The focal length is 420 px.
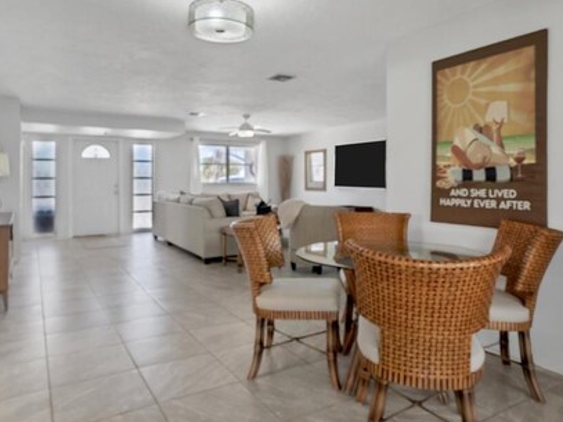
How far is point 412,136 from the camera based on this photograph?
333cm

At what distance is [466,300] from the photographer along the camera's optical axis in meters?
1.52

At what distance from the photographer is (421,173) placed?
3.29m

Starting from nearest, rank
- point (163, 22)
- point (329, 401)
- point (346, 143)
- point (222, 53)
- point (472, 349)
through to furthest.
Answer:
1. point (472, 349)
2. point (329, 401)
3. point (163, 22)
4. point (222, 53)
5. point (346, 143)

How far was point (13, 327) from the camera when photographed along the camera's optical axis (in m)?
3.38

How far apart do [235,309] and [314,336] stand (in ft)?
2.99

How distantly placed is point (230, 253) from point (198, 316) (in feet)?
7.51

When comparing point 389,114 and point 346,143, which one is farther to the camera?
point 346,143

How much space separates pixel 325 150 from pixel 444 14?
667 centimetres

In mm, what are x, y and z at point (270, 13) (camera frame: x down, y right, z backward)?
(-1418, -79, -2941)

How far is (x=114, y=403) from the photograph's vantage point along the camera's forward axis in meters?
2.26

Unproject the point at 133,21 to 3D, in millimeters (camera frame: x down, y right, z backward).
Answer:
(-1417, -1104, -3077)

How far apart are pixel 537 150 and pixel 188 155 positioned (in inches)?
310

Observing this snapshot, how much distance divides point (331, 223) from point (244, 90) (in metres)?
2.06

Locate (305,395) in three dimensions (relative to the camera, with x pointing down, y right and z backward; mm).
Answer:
(974, 126, -2334)

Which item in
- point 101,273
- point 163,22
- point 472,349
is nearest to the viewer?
point 472,349

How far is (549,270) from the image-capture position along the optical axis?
254 centimetres

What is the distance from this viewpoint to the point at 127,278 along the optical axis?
4972 mm

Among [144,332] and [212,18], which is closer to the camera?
[212,18]

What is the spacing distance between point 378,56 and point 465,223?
1891 mm

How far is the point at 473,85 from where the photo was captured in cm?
284

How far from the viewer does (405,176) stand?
3.42 m
